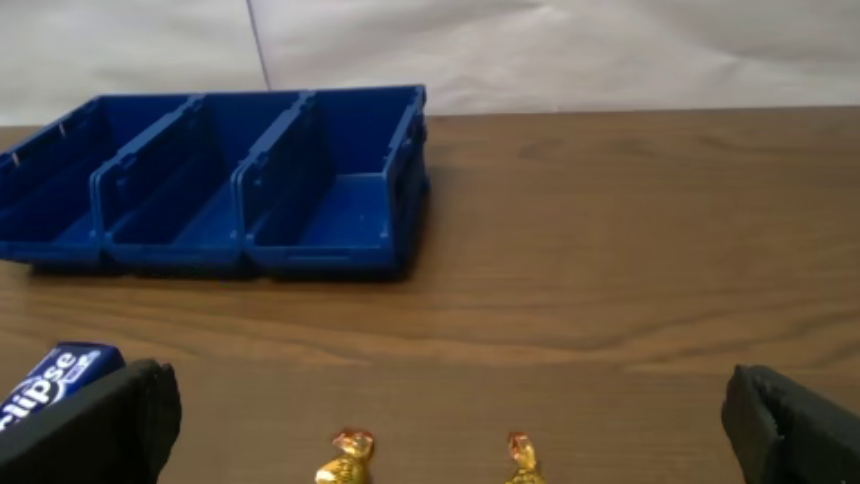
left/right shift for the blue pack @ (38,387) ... Left by 21.8 cm.
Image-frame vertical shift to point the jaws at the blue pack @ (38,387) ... Down.
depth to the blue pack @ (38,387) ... 30.1 cm.
